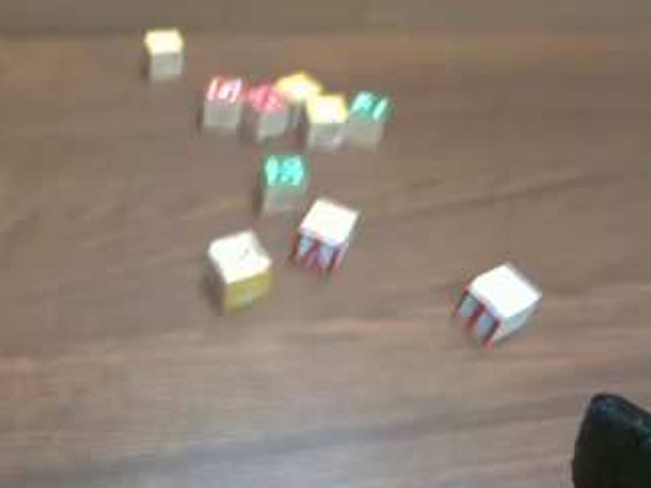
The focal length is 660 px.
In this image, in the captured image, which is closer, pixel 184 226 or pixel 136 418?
pixel 136 418

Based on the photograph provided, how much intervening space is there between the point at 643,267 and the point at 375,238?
19.8cm

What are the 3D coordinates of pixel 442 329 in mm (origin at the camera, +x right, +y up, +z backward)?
(72, -54, -439)

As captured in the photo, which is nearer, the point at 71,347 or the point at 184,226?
the point at 71,347

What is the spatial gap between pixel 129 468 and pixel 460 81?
48.7 centimetres

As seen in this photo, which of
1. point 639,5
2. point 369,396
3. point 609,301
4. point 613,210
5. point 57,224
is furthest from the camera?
point 639,5

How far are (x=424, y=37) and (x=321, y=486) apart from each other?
515mm

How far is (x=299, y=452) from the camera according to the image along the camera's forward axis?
360mm

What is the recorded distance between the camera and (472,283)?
0.47 m

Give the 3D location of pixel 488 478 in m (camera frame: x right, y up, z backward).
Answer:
(0.084, -0.124, -0.374)

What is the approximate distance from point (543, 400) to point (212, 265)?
21.2 centimetres

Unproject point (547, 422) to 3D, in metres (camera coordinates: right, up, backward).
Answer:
(0.124, -0.101, -0.406)

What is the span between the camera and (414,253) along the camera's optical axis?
48.2 centimetres

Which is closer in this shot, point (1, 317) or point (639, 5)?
point (1, 317)

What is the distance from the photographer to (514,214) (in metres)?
0.53

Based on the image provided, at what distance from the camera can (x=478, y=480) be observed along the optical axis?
1.219 ft

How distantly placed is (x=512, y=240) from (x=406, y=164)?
103 millimetres

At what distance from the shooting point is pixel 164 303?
40.6cm

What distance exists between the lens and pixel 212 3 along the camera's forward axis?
0.63 m

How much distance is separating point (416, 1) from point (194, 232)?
0.40 metres

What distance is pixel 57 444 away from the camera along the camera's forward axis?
331 mm

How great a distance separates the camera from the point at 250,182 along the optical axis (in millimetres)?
500

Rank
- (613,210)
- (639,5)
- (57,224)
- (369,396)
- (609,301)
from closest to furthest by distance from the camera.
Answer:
1. (369,396)
2. (57,224)
3. (609,301)
4. (613,210)
5. (639,5)
